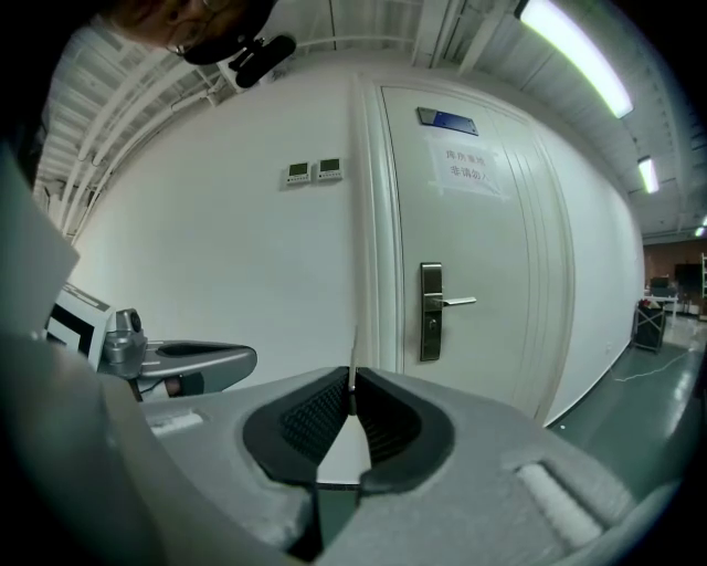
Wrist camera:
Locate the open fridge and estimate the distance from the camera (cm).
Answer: Not in view
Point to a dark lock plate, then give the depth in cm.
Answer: (x=431, y=320), 50.0 cm
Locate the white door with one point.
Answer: (x=486, y=221)
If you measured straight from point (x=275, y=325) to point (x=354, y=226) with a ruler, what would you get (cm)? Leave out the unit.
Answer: 40.7
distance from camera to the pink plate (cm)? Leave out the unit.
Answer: No pink plate in this image
